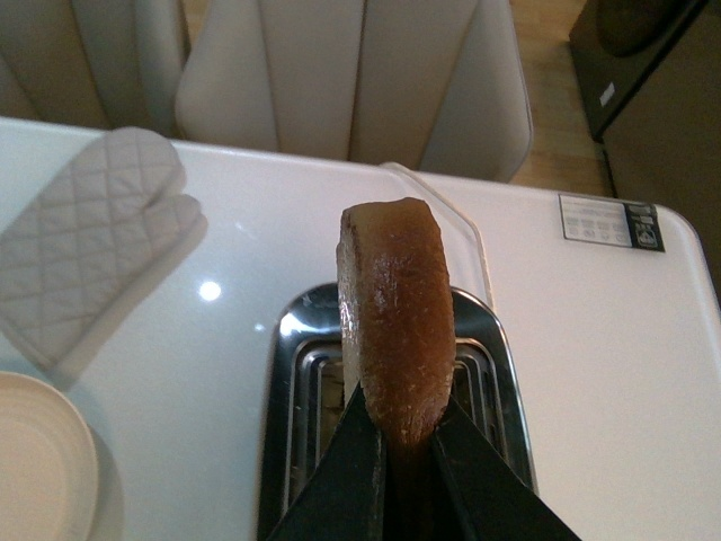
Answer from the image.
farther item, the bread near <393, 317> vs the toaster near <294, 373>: the toaster
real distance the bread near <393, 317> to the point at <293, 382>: 0.193 meters
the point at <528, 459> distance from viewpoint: 0.253 meters
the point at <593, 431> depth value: 0.462 meters
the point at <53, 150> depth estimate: 0.554 meters
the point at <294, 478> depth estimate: 0.239 meters
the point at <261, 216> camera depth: 0.541 meters
